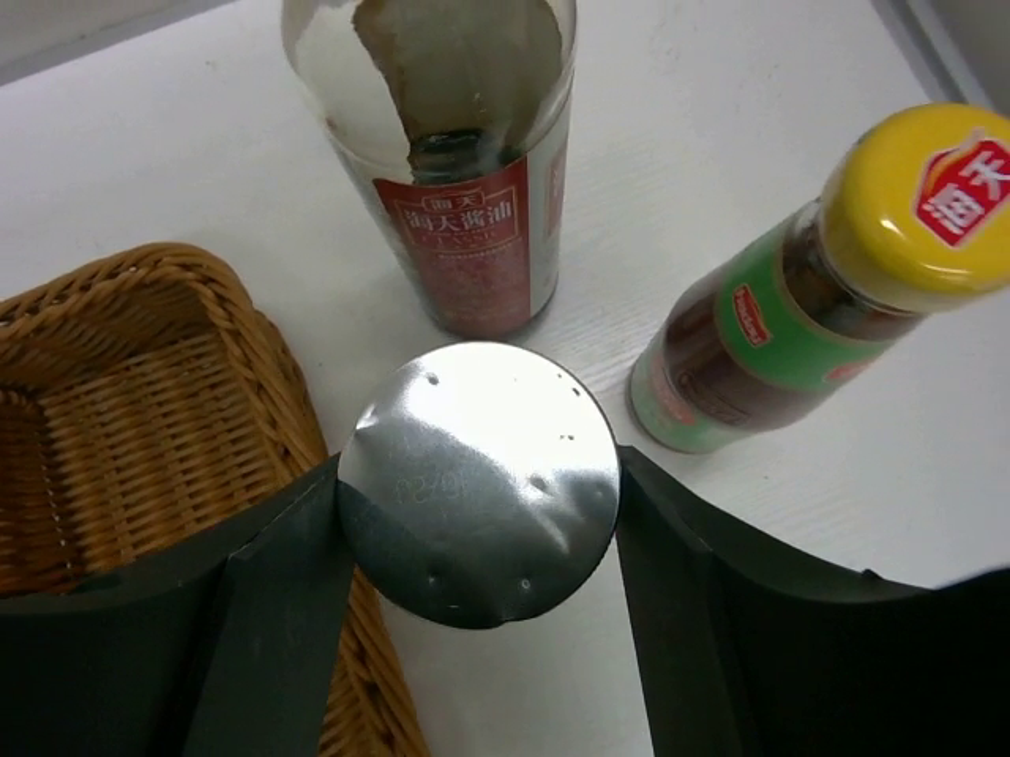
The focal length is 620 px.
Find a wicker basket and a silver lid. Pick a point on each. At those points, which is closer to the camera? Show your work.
Wicker basket: pixel (155, 409), depth ≈ 28.1 cm
Silver lid: pixel (482, 469), depth ≈ 11.8 cm
Compare the depths: 11.8 < 28.1
Closer to the camera: silver lid
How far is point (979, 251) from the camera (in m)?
0.093
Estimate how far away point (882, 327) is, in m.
0.115
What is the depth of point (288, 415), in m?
0.224
